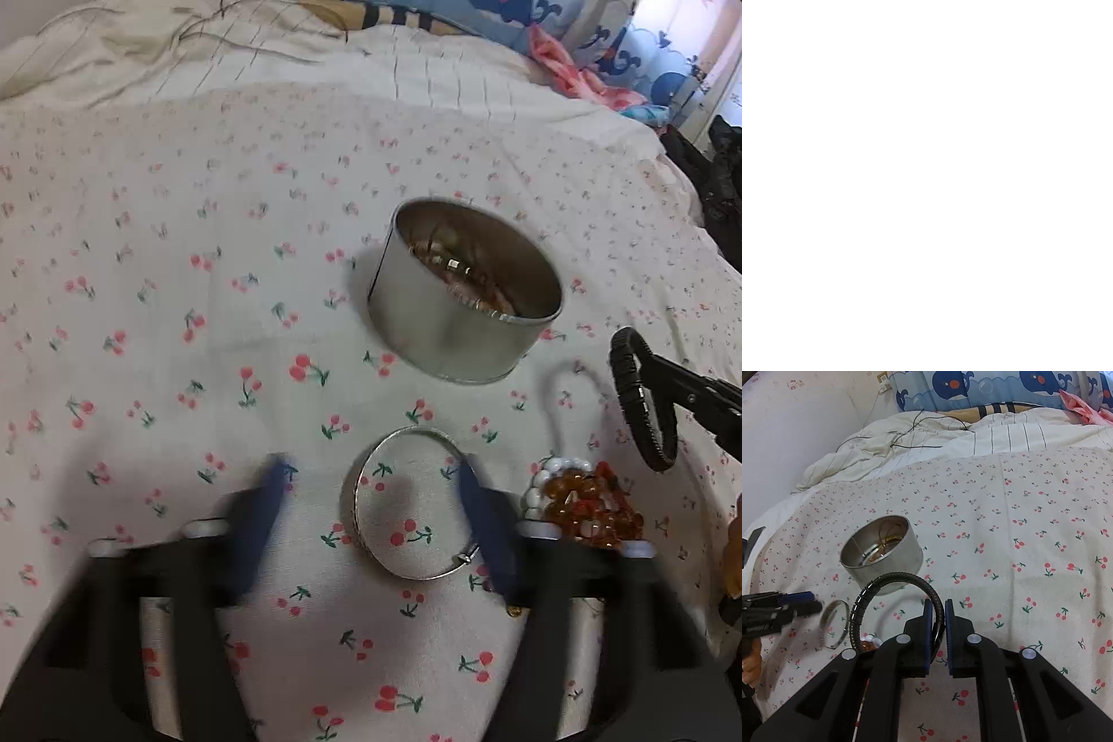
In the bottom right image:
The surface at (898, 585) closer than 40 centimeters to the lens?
yes
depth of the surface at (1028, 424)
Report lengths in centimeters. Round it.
37 centimeters from the camera.
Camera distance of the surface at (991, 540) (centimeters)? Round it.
Its depth is about 19 centimeters.
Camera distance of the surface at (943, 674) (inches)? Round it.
Somewhere near 5 inches.
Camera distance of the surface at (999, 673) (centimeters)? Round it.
Approximately 5 centimeters.
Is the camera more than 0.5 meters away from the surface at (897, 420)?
yes
